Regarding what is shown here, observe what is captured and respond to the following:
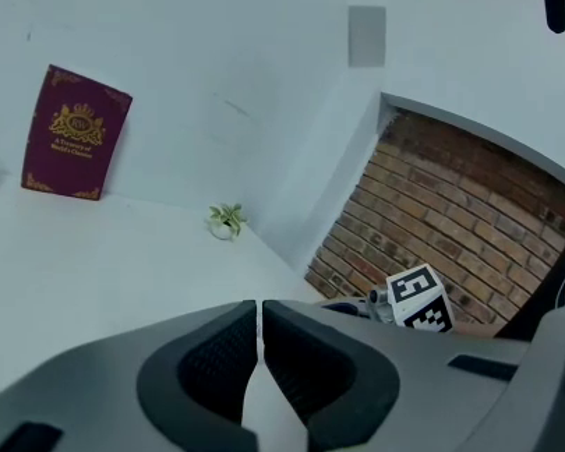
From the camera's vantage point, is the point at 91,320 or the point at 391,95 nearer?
the point at 91,320

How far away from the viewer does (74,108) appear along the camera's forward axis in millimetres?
211

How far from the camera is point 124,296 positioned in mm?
223

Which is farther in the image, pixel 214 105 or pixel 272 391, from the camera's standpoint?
pixel 214 105

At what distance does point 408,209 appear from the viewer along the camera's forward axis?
758 millimetres

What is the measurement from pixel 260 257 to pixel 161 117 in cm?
40.4

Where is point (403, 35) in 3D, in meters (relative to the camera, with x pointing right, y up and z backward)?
(0.492, 0.699, -0.562)

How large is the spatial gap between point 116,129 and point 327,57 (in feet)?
2.260

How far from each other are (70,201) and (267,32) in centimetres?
59.7

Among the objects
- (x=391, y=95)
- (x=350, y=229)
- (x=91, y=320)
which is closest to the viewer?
(x=91, y=320)

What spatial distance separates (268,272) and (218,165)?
12.43 inches

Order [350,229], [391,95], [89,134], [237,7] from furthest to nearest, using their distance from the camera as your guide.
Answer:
[350,229] → [391,95] → [237,7] → [89,134]

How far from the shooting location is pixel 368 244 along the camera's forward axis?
0.832 meters

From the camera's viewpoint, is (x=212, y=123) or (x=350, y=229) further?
(x=350, y=229)

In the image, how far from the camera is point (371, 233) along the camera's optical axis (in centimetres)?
82.9

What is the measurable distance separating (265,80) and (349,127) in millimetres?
353

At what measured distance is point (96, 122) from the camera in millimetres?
251

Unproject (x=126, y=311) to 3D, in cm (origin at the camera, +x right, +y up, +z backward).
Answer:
(-18.3, -11.0, -20.8)

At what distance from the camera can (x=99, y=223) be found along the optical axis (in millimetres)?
288

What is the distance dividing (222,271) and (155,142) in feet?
1.035

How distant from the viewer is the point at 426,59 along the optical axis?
54.9 cm

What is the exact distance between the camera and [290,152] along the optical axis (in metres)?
0.721

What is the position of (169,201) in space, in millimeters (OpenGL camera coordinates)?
(-291, 59, -493)
